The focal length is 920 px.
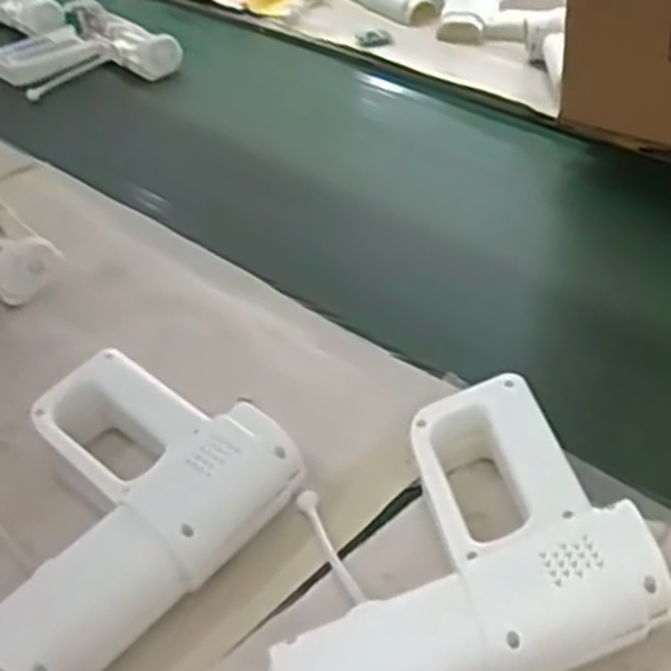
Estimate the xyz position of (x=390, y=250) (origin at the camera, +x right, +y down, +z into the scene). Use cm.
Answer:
(7.8, -11.8, 128.8)

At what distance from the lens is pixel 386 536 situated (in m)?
0.581

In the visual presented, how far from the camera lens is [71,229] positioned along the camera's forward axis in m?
0.903

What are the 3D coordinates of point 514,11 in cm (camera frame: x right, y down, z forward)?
(24.8, -44.5, 126.5)

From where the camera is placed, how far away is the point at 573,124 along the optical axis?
37.12 inches

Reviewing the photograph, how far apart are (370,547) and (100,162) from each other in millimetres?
973

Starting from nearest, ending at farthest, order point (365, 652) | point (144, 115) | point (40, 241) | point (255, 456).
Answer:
point (365, 652)
point (255, 456)
point (40, 241)
point (144, 115)

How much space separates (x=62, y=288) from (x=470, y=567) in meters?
0.524

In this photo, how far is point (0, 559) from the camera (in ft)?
2.041

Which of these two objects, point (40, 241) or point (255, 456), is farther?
point (40, 241)

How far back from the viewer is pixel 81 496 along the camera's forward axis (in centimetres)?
64.7

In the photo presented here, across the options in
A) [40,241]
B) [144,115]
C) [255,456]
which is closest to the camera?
[255,456]

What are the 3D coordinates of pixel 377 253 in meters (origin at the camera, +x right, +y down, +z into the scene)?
(0.062, -0.114, 1.299)

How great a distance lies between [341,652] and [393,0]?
1062 mm

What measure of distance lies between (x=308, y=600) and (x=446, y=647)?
13.1 cm

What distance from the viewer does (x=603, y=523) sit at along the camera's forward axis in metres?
0.477

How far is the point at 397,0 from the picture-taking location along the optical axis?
1.310m

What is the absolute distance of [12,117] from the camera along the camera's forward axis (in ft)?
4.521

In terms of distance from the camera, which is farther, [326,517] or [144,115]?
[144,115]

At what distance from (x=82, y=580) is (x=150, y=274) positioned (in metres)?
0.397

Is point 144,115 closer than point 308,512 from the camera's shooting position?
No

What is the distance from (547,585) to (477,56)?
2.871ft

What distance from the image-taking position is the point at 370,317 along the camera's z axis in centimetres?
132.4
